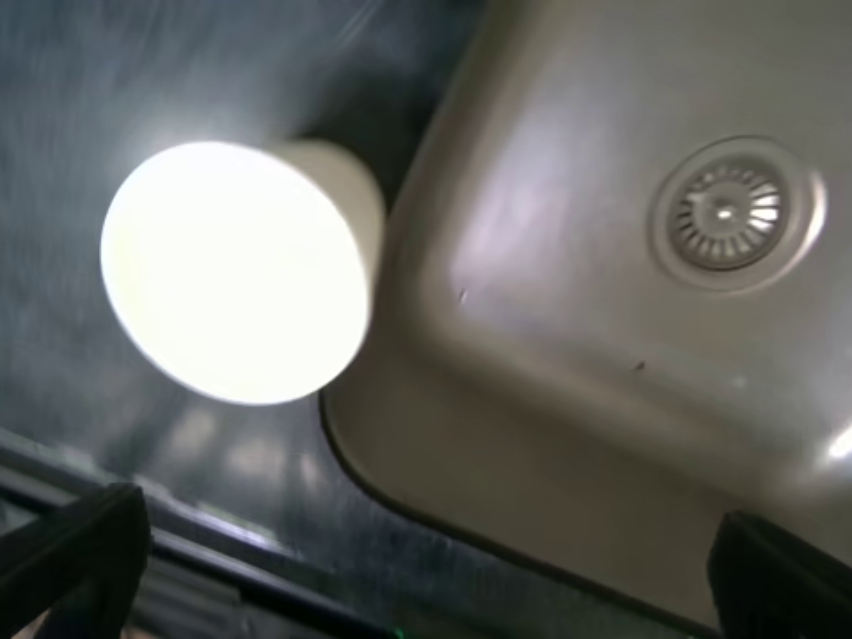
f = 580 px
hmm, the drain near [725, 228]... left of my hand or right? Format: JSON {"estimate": "right"}
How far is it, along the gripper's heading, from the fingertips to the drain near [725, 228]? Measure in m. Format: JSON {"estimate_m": 0.157}
